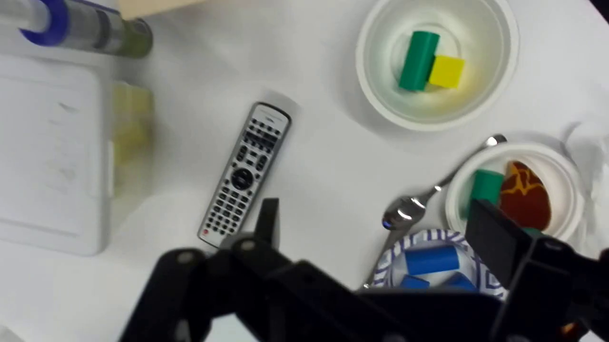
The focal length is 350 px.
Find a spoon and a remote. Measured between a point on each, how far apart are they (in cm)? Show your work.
Spoon: pixel (405, 213), depth ≈ 44.6 cm
Remote: pixel (269, 120), depth ≈ 42.5 cm
Gap across the image ≈ 20.6 cm
Depth gap = 44.6 − 42.5 = 2.1 cm
Distance = √(gap across the image² + depth gap²) = √(20.6² + 2.1²) = 20.7 cm
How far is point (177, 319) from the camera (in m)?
0.083
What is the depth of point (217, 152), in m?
0.465
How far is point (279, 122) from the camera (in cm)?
42.4
